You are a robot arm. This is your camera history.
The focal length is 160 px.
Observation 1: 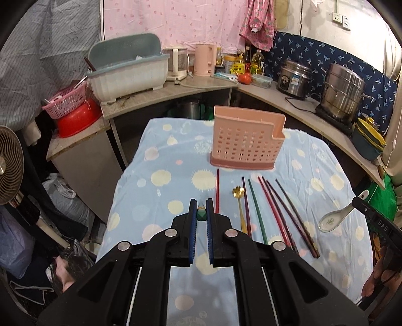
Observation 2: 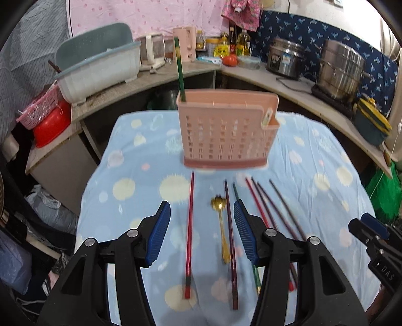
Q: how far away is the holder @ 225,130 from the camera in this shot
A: 0.255 m
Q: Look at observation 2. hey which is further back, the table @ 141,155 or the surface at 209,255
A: the table @ 141,155
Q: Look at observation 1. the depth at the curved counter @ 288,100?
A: 0.837 m
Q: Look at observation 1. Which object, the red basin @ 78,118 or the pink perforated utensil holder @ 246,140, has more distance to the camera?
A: the red basin
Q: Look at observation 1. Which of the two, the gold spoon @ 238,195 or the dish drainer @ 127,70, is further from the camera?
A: the dish drainer
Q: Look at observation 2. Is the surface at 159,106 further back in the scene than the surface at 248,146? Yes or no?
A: yes
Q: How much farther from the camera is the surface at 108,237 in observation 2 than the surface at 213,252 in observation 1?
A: 0.152 m
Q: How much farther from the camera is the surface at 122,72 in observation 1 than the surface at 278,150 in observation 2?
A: 0.161 m
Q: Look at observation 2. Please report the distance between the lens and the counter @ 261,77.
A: 0.730 m
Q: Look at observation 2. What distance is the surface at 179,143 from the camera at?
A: 0.375 m
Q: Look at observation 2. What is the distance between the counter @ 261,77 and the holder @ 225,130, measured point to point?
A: 0.708 m
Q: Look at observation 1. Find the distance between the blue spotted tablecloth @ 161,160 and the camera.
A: 0.417 m
